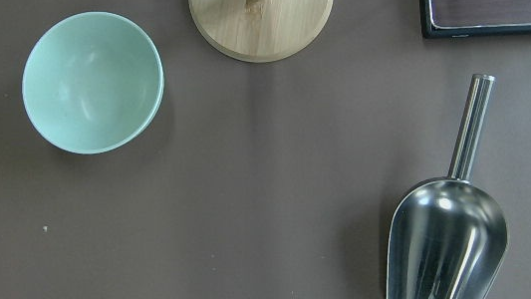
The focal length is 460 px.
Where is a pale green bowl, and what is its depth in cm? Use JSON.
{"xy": [94, 74], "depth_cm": 47.2}
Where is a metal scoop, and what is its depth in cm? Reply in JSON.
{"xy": [447, 234], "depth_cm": 41.2}
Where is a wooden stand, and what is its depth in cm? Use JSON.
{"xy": [260, 2], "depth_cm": 47.0}
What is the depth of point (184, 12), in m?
0.49
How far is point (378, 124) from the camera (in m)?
0.45
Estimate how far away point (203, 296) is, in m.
0.44
